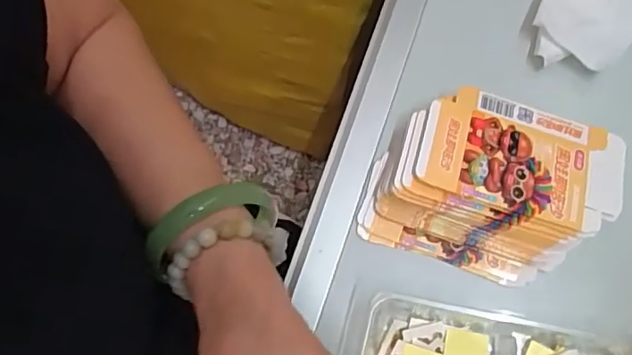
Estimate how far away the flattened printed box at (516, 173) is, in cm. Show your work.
Opposite edges: (419, 141), (621, 206)
Actual span ≈ 14.6 cm
Span in the image = sqrt((621 - 419)^2 + (206 - 141)^2) = 212 px
Focal length ≈ 540 px
Depth = focal length * actual span / span in the image = 540 * 14.6 / 212 = 37.2 cm
